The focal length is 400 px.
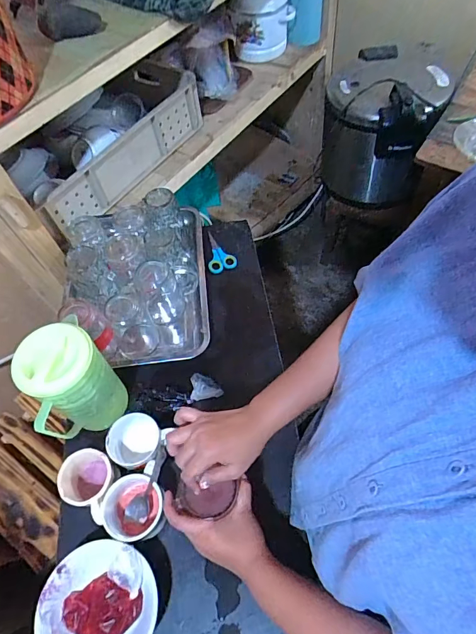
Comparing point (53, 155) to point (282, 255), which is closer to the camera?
point (53, 155)

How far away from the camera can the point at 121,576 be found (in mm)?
540

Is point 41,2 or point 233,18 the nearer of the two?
point 41,2

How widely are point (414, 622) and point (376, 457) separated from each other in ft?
0.33

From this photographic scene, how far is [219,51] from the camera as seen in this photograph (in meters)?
1.20

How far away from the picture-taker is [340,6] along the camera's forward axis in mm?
1342

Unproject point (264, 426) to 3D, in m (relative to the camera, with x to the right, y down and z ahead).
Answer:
(0.033, 0.137, 0.504)

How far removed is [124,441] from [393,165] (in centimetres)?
110.5

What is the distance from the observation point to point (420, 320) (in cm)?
29.1

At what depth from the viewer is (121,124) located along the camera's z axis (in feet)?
3.42

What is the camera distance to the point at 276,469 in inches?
25.67

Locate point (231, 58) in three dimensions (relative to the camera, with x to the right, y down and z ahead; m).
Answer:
(-0.021, -0.813, 1.268)

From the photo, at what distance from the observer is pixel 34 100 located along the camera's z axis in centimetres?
72.5

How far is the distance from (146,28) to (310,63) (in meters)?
0.77

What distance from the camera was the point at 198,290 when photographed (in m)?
0.81

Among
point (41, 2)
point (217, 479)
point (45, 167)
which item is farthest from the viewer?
point (45, 167)

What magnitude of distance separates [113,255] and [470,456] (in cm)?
68.7

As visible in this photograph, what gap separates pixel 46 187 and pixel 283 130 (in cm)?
115.0

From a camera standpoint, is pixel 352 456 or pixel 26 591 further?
pixel 26 591

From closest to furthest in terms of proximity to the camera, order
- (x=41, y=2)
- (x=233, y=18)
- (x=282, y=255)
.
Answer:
(x=41, y=2)
(x=233, y=18)
(x=282, y=255)

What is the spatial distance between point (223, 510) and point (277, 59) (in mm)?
1416

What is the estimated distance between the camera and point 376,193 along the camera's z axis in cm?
134.0

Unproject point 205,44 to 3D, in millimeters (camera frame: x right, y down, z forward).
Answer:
(-98, -821, 1212)
